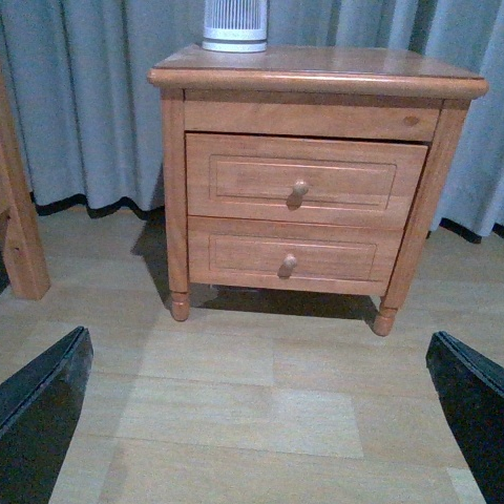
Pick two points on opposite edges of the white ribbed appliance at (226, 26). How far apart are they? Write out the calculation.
Actual size ≈ 10.6 cm
Edge pixels: (205, 26), (266, 26)
Apparent size = 266 - 205 = 61 px
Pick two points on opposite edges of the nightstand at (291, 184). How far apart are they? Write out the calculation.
Actual size ≈ 42.5 cm
Edge pixels: (164, 175), (438, 196)
Apparent size = √((438 - 164)² + (196 - 175)²) = 275 px
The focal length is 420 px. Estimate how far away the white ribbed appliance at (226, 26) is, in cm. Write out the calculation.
Distance from the camera = focal length × actual size / apparent size = 420 × 10.6 / 61 = 73.0 cm
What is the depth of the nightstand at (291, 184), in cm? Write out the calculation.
Distance from the camera = focal length × actual size / apparent size = 420 × 42.5 / 275 = 64.9 cm
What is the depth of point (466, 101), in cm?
56.3
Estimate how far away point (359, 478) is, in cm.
58.5
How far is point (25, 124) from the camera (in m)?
1.026
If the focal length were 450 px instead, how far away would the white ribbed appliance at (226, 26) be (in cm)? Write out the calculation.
Distance from the camera = focal length × actual size / apparent size = 450 × 10.6 / 61 = 78.2 cm
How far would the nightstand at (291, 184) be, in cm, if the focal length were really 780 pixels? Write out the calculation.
Distance from the camera = focal length × actual size / apparent size = 780 × 42.5 / 275 = 120.5 cm
